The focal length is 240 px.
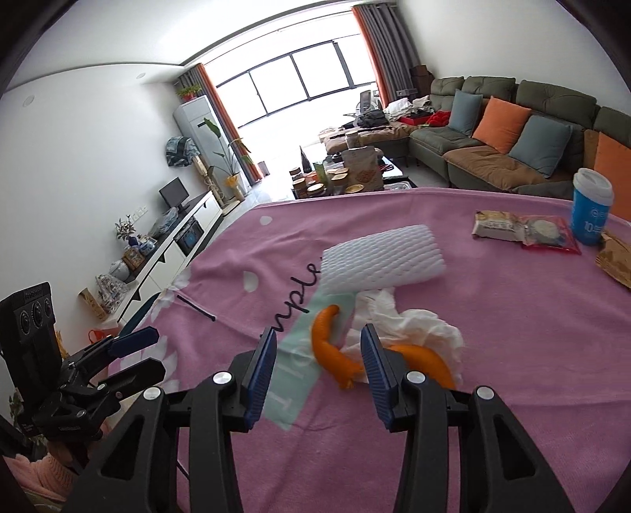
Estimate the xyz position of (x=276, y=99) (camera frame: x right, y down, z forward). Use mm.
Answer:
(-795, -3284, 3685)

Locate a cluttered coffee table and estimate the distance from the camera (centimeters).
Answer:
(342, 172), 94.4 centimeters

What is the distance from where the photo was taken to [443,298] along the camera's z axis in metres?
0.17

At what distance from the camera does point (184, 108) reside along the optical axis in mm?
2262

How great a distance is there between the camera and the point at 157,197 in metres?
2.06

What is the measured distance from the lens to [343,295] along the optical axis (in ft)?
0.70

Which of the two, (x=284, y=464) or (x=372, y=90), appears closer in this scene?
(x=284, y=464)

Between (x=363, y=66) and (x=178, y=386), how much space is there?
498.3cm

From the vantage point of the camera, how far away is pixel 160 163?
7.030ft

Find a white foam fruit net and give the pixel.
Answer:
[385,257]

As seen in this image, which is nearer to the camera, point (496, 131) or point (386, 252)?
point (386, 252)

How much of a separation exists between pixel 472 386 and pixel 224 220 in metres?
2.91

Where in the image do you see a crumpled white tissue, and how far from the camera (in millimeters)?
[426,328], 132 millimeters

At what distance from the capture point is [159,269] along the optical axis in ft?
5.31

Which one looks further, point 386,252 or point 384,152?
point 384,152

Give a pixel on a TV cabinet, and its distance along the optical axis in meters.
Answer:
[174, 245], 1.830 meters

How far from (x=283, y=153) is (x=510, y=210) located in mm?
4505

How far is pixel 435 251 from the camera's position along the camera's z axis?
0.19 metres

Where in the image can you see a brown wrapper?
(615,257)

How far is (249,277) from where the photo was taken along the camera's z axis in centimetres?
28.2

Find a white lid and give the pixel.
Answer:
(593,182)

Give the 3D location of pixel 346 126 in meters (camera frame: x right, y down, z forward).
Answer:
(0.364, -1.919, 2.756)

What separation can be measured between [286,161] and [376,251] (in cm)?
410.2
